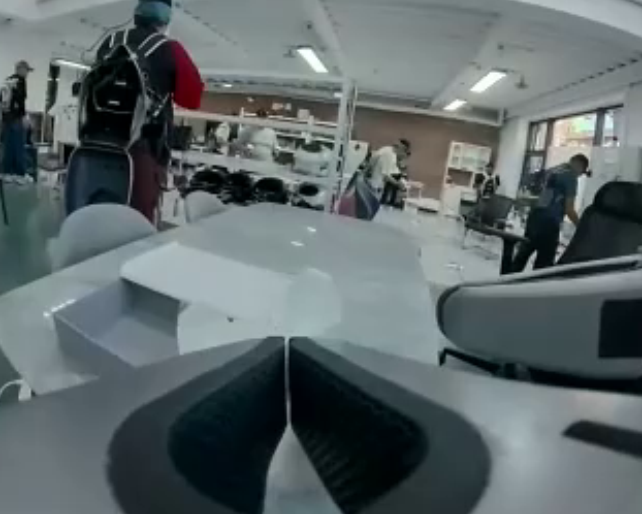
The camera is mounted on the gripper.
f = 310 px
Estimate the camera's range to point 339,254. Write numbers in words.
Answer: Thirty-five inches.
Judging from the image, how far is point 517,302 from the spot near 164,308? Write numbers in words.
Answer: Seventeen inches.
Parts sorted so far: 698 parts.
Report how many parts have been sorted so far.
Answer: So far, 698 parts have been sorted.
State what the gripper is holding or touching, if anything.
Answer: The gripper doesn't appear to be holding anything.
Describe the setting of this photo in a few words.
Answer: A large indoor workspace or lab.
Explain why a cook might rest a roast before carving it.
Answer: Resting lets the juices settle back into the meat so that fewer run out when it is carved.
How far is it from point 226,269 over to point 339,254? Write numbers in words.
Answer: Eighteen inches.
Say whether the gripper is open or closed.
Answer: It looks closed or nearly closed.
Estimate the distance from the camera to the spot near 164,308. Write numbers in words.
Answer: Sixteen inches.
